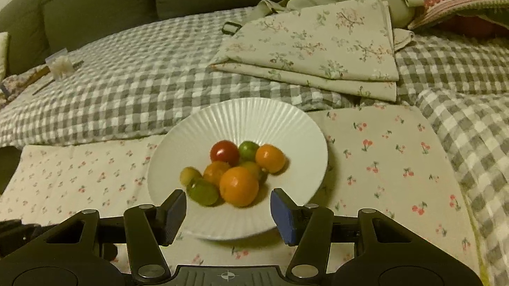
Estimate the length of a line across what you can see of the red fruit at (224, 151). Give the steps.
Real size: about 3.5 cm
Edges: (211, 149), (239, 155)
Size in the image = sqrt((239 - 211)^2 + (155 - 149)^2) = 29 px
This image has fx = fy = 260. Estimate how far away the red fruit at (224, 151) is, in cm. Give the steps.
Distance from the camera = focal length * real size / size in the image = 260 * 3.5 / 29 = 31.4 cm
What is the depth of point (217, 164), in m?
0.29
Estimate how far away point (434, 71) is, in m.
0.32
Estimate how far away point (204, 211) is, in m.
0.27
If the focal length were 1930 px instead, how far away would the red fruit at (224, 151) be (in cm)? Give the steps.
Distance from the camera = focal length * real size / size in the image = 1930 * 3.5 / 29 = 232.9 cm
